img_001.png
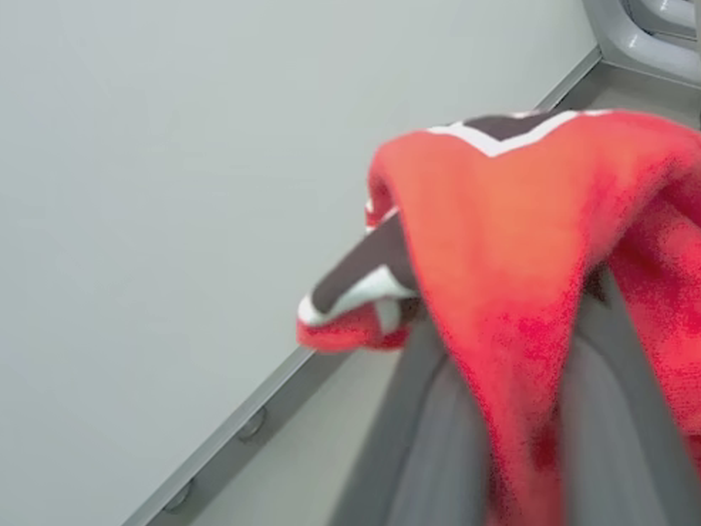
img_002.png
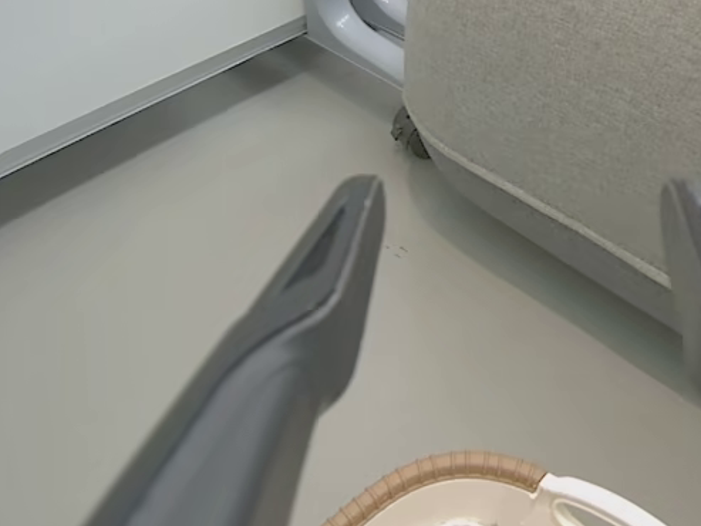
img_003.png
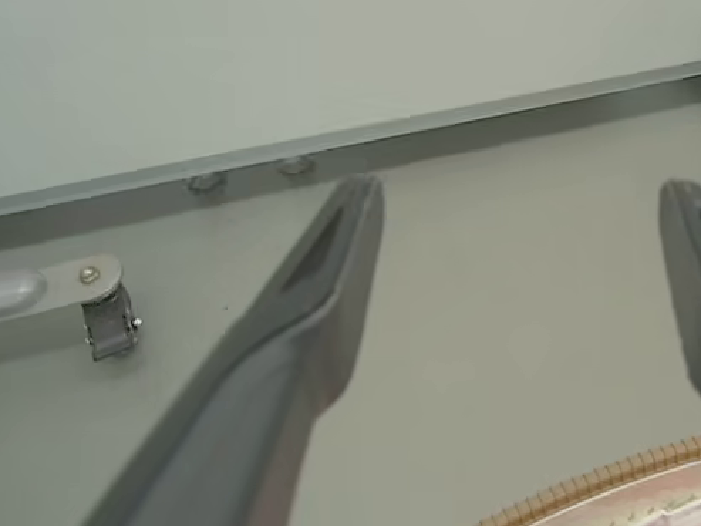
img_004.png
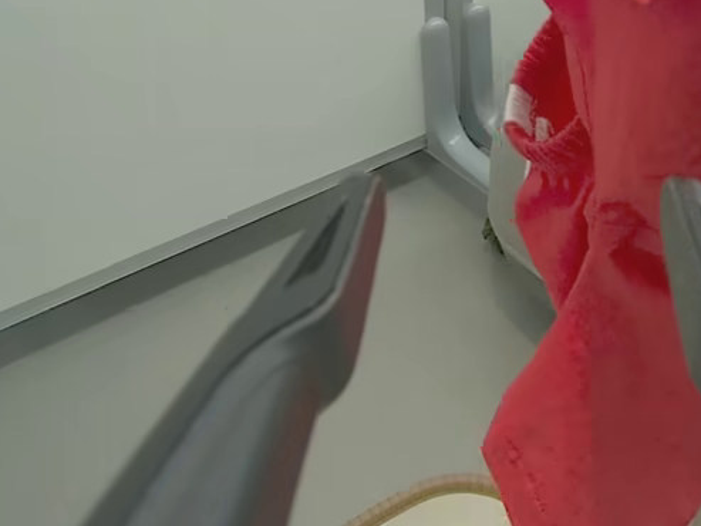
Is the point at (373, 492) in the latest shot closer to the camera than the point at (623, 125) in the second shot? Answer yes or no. no
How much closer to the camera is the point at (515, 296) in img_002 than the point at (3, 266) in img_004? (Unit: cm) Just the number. 14.4
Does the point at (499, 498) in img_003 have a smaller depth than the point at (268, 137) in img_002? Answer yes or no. yes
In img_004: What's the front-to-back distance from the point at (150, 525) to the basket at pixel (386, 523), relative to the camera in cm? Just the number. 40.2
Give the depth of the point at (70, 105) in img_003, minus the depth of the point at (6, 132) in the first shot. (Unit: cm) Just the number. 12.1
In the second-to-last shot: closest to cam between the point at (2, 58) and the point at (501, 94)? point at (2, 58)
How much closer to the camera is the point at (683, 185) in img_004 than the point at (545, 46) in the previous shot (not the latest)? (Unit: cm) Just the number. 57.9
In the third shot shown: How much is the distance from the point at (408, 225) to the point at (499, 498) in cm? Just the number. 30.6
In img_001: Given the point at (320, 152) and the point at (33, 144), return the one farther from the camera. point at (320, 152)
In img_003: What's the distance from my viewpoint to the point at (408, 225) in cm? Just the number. 73.6
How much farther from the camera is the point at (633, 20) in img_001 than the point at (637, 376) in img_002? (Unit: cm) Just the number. 23.5
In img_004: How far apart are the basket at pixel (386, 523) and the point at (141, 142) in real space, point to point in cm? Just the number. 46.1
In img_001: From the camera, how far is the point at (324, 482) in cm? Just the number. 72.8
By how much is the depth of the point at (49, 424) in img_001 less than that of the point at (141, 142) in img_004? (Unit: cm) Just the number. 10.3
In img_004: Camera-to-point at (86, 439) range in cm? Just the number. 74.1
